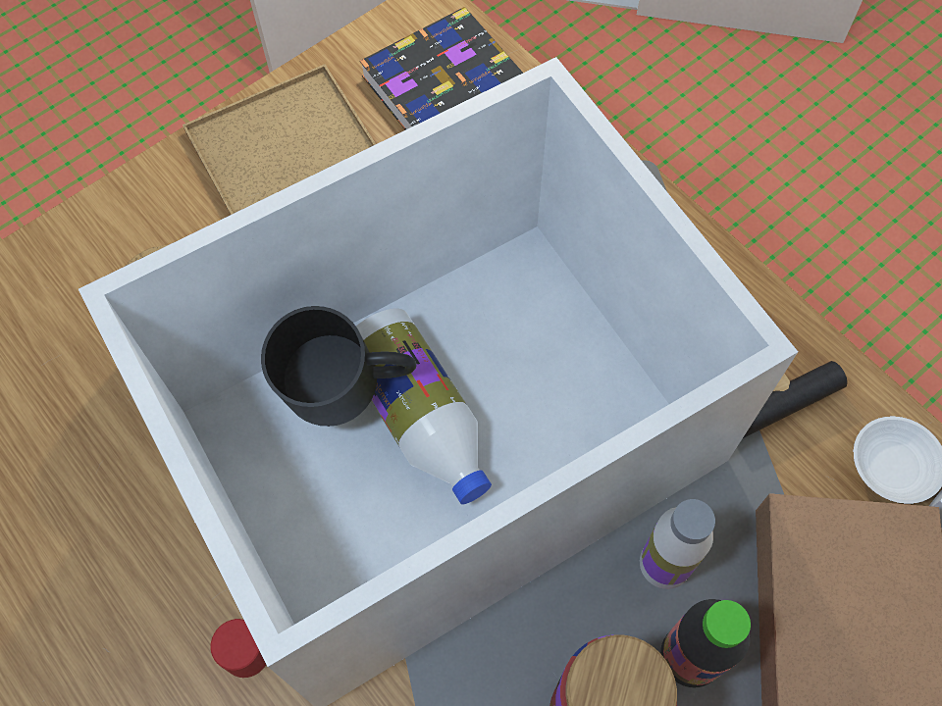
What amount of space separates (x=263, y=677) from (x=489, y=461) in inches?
10.06

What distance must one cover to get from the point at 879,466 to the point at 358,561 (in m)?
0.454

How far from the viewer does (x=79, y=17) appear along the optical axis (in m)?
1.915

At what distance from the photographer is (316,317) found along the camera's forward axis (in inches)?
32.55

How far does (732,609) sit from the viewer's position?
2.339 ft

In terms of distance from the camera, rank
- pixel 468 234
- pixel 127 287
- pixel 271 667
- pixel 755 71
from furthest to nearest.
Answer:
pixel 755 71, pixel 468 234, pixel 127 287, pixel 271 667

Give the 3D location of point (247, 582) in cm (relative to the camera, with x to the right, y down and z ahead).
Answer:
(-13.7, 14.2, 64.0)

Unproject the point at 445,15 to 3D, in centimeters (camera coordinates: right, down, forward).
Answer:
(-2.7, -36.6, 112.7)

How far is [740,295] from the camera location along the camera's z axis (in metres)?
0.724

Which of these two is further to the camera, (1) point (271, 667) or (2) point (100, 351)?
(2) point (100, 351)

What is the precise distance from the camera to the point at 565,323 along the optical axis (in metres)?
0.959

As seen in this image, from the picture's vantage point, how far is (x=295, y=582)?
2.814ft

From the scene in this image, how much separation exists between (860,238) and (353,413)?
1145 millimetres

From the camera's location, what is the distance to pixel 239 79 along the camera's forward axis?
72.79 inches

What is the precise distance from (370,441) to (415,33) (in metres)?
0.446

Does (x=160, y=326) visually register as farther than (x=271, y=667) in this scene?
Yes

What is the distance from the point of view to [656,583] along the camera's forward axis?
85.0 centimetres
